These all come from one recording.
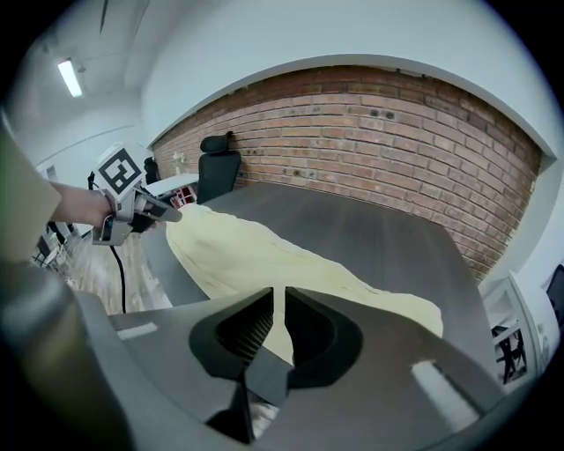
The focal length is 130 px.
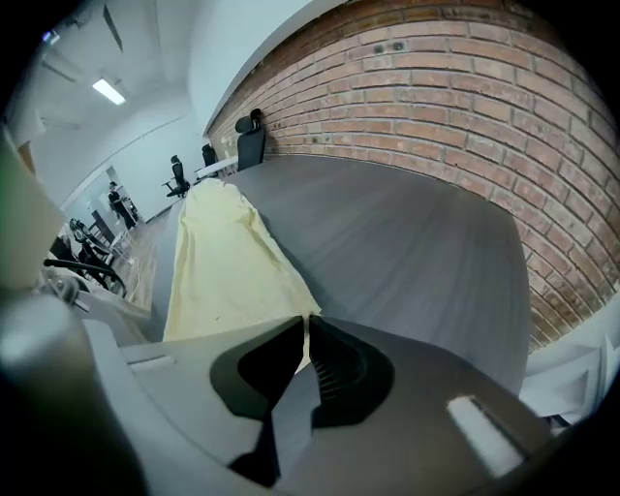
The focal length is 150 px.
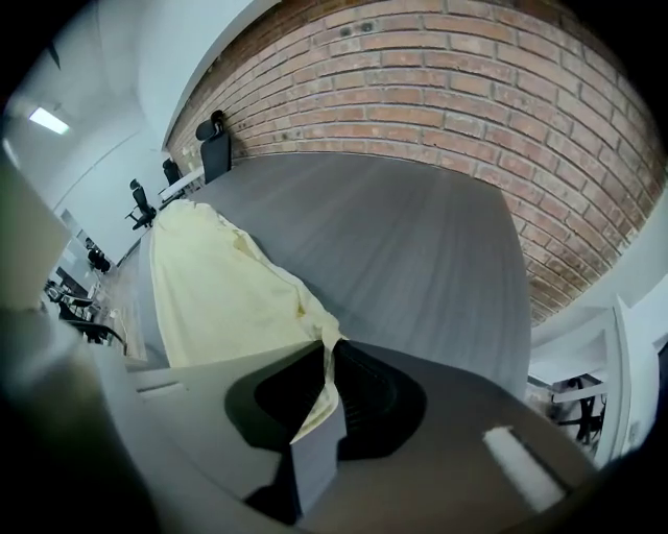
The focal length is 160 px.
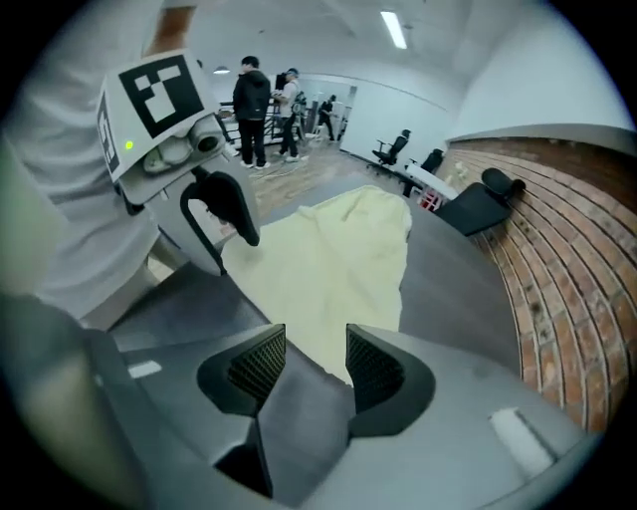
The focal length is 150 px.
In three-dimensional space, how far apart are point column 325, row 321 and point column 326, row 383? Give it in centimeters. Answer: 7.3
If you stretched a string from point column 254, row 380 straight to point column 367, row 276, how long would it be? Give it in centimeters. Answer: 20.9
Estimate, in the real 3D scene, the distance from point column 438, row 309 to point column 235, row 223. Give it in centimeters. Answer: 36.8
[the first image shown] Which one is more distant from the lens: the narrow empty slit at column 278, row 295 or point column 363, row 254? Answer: point column 363, row 254
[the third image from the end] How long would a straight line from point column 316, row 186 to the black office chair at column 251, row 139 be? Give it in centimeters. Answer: 96.4
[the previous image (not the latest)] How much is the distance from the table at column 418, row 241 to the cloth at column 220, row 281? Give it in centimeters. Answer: 31.4
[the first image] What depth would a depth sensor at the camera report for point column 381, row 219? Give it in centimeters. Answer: 48.6
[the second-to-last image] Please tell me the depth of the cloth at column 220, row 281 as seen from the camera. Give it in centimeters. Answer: 21.7
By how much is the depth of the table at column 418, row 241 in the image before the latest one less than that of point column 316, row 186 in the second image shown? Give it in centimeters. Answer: 19.4
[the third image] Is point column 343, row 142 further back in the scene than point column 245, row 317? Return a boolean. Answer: True
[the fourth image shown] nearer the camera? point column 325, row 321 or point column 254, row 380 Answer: point column 254, row 380
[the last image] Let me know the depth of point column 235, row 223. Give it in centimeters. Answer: 17.4
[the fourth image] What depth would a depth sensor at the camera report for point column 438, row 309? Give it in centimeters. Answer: 23.0
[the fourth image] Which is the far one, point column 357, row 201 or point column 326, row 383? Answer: point column 357, row 201
